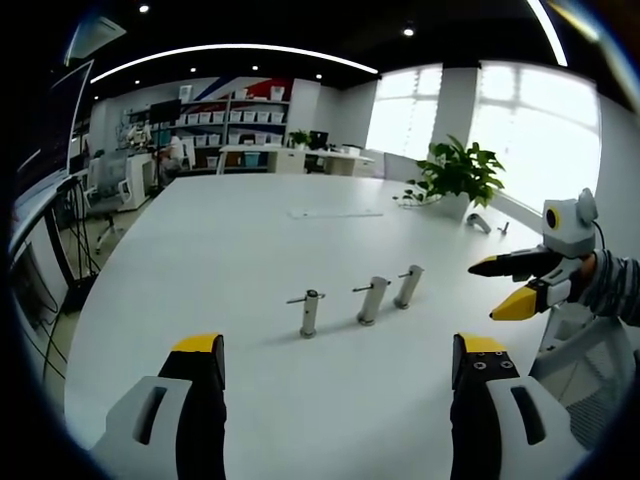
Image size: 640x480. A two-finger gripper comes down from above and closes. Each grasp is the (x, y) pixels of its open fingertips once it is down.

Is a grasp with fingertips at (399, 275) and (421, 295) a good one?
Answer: Yes

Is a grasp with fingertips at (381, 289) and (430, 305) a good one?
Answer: No

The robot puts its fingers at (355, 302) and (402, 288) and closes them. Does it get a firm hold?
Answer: No

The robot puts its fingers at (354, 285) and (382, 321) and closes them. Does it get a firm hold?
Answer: Yes

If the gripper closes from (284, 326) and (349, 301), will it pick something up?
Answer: No

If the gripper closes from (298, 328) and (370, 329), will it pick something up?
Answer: No

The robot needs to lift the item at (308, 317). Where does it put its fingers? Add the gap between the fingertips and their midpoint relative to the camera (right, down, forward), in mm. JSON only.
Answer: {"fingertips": [[269, 329], [335, 303]], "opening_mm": 83, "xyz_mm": [-29, 74, 212]}

